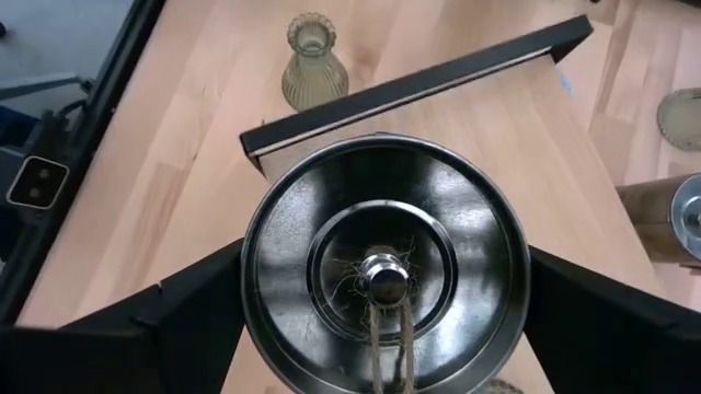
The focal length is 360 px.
the spot at (492, 302) distance to camera: 9.4 centimeters
the spot at (383, 109) camera depth: 21.4 centimeters
farthest of the spot at (498, 297) and the spot at (667, 79): the spot at (667, 79)
est. distance the spot at (667, 79) to the spot at (492, 302): 46.2 centimeters
the spot at (383, 101) z distance from camera: 18.1 centimeters
depth reading for the spot at (287, 264): 9.4 centimeters
sensor-to-spot at (250, 190) distance: 35.1 centimeters
Euclidean distance the spot at (498, 297) to the spot at (383, 109): 14.4 centimeters
